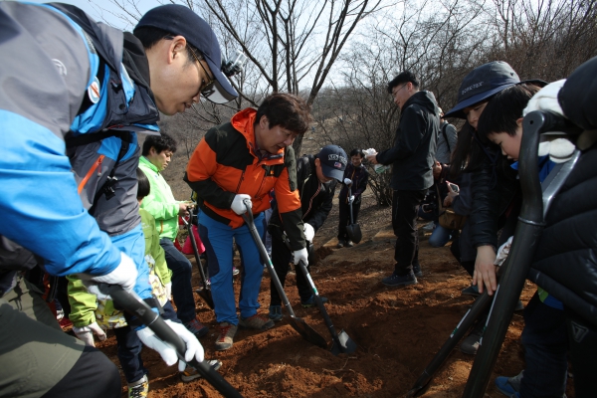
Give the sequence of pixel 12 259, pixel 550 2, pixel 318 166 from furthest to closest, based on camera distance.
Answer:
pixel 550 2 > pixel 318 166 > pixel 12 259

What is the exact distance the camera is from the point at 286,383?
251cm

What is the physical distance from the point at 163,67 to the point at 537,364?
2.40 meters

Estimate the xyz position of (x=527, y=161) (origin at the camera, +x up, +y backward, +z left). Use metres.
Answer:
(0.13, -1.27, -0.83)

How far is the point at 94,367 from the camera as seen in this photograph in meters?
1.24

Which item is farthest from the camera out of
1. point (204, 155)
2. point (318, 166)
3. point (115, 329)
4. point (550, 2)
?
point (550, 2)

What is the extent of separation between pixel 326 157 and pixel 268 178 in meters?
0.73

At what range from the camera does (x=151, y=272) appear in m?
2.61

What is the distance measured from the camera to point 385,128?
27.5 feet

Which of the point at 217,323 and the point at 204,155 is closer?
the point at 204,155

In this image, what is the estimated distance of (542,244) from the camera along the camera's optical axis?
4.29 ft

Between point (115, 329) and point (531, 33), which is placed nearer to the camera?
point (115, 329)

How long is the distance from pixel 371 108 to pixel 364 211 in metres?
2.64

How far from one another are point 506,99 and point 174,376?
3064 mm

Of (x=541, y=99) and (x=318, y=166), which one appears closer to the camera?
(x=541, y=99)

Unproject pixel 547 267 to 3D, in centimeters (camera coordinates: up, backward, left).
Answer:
(-25, -130, -92)

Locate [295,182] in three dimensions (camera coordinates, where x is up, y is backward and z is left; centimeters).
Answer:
(16, -344, 3)

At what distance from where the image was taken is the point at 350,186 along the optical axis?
6816mm

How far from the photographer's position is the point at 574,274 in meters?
1.17

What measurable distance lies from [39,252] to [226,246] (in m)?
2.29

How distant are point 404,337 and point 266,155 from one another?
1927 millimetres

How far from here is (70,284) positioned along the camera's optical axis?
2.30 meters

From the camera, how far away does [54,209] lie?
3.27 feet
